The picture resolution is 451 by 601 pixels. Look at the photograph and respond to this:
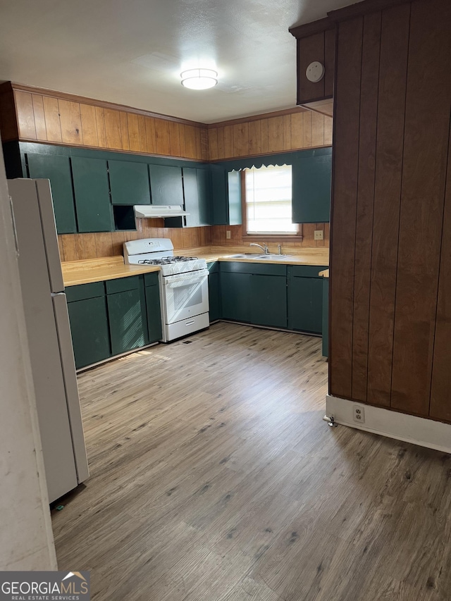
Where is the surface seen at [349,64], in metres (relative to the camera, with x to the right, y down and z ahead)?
(0.71, -1.35, 2.38)

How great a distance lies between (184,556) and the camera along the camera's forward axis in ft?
5.80

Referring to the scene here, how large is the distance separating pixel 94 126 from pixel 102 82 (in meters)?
0.67

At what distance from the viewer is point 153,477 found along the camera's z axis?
231 cm

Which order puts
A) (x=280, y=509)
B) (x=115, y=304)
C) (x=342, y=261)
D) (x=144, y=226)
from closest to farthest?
1. (x=280, y=509)
2. (x=342, y=261)
3. (x=115, y=304)
4. (x=144, y=226)

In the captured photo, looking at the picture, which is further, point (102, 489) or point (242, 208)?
point (242, 208)

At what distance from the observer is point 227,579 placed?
5.40 feet

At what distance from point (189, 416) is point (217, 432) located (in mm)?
320

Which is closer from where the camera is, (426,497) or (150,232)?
(426,497)

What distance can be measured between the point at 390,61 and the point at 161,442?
2.59 metres

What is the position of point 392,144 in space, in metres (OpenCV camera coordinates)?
(0.93, -0.87, 2.32)

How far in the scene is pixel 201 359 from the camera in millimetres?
4121

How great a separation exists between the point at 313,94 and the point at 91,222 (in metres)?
2.51

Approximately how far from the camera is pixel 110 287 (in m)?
4.00

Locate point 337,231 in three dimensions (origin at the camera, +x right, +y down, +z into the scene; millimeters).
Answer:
(704, -433, 2604)

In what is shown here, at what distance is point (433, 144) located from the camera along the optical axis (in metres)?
2.20

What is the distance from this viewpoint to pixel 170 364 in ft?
13.1

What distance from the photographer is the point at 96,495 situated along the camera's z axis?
2.17 metres

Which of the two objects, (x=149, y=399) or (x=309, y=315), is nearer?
(x=149, y=399)

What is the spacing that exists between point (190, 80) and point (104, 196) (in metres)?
1.46

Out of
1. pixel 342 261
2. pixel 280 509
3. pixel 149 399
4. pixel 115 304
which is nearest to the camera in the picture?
pixel 280 509

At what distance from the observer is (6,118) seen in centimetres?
364

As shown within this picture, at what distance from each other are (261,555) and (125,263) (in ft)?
11.9
